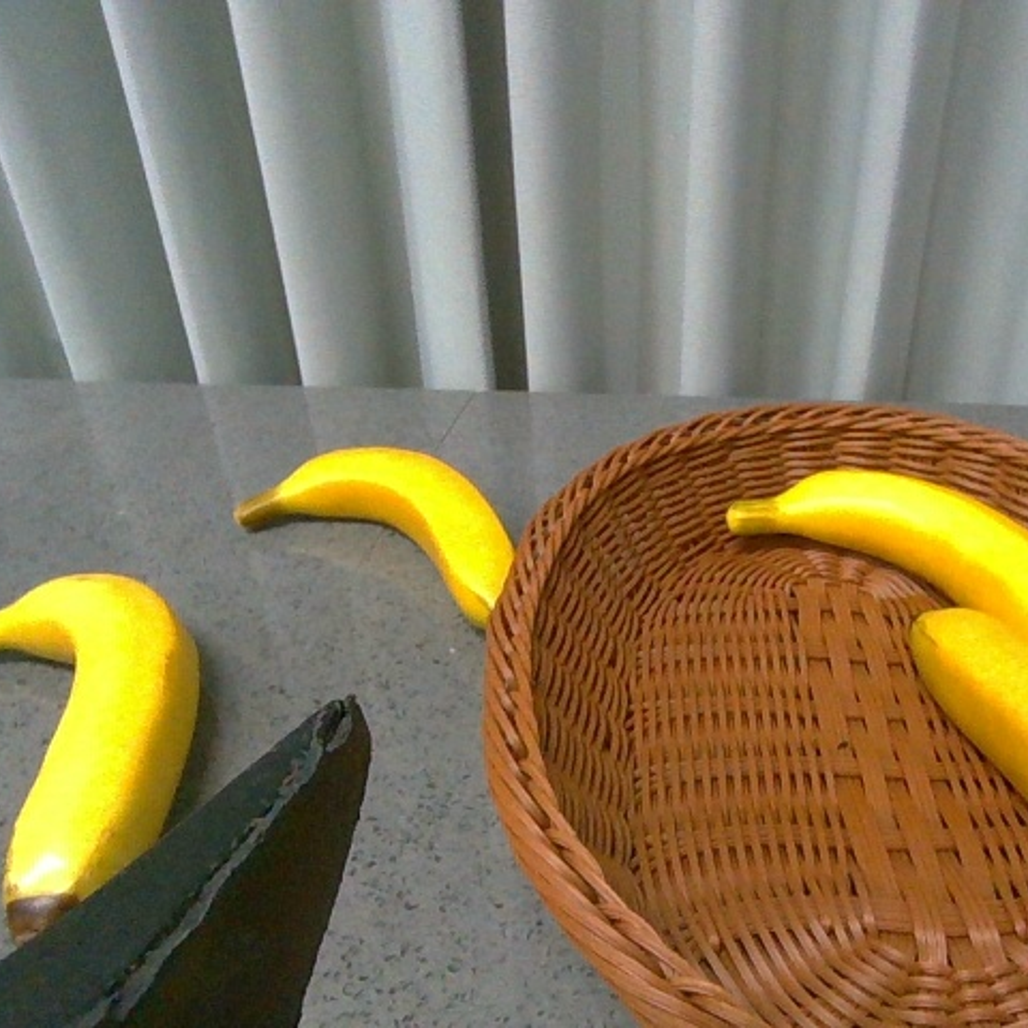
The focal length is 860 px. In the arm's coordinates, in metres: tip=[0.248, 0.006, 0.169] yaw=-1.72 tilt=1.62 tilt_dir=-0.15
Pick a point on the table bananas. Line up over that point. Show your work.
Table bananas: at (116, 707)
Going straight down, the gripper lands: below the image
Error right in the image ≈ -0.178 m
Error up in the image ≈ 0.141 m
Image right, in the arm's axes = (cos(yaw), sin(yaw)) = (cos(-1.72), sin(-1.72)) = (-0.149, -0.989)
Image up, in the arm's axes = (-sin(yaw), cos(yaw)) = (0.989, -0.149)
Move = error right × image right + error up × image up = -0.178 × (-0.149, -0.989) + 0.141 × (0.989, -0.149) = (0.166, 0.155) m
Target = tip + move = (0.248, 0.006) + (0.166, 0.155) = (0.414, 0.161) m
Distance to move = √(0.166² + 0.155²) = 0.227 m
Lined up before moving (within 0.02 m)? 0.227 ≥ 0.02, so no
